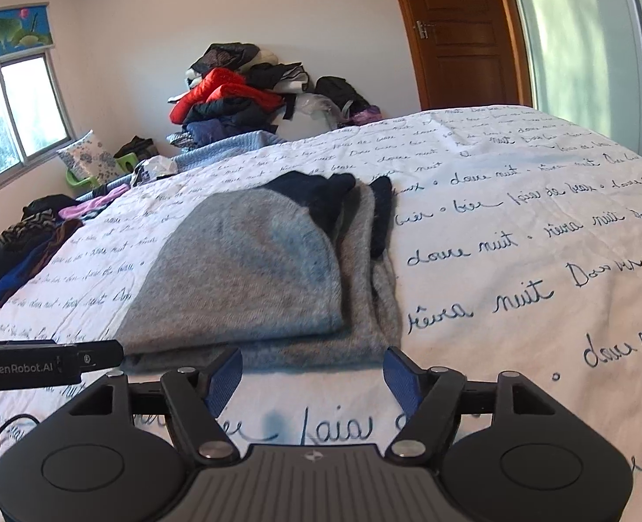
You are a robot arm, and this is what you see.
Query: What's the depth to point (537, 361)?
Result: 5.6 inches
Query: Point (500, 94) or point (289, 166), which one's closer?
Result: Point (289, 166)
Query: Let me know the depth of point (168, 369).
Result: 8.1 inches
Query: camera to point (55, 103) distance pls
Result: 71.6 inches
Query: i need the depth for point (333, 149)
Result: 23.0 inches
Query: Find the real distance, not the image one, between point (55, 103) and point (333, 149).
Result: 109.7 inches
